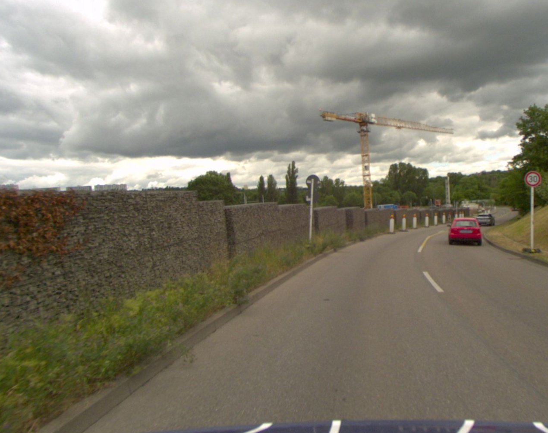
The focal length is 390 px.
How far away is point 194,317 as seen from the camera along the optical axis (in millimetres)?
5054

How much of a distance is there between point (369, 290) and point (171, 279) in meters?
4.08

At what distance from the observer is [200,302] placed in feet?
21.3

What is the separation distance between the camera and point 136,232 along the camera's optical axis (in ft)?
22.6

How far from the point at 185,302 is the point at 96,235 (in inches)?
62.3

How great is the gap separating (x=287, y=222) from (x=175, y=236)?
777 cm

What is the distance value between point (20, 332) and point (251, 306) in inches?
134

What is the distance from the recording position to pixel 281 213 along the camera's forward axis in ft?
49.0

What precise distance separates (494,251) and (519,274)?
7.09 meters

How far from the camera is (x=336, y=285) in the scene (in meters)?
9.21

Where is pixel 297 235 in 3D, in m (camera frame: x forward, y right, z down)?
(16.67, 1.14, 0.83)

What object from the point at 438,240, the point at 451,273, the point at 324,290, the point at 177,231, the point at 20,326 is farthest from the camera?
the point at 438,240

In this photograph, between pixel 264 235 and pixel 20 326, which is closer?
pixel 20 326

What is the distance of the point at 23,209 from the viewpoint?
4.85 meters

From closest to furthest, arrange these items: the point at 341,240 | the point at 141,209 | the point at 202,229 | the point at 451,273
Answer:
the point at 141,209, the point at 202,229, the point at 451,273, the point at 341,240

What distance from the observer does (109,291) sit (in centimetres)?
613

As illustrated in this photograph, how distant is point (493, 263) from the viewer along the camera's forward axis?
40.1 ft

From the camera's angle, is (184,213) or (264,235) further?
(264,235)

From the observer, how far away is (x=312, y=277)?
35.4 ft

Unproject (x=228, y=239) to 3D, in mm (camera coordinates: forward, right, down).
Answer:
(11082, -1139, 630)

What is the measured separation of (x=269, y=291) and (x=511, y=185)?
47.0 m

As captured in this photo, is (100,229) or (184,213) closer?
(100,229)

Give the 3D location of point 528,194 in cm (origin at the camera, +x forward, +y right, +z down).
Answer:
(4243, 3047, -268)
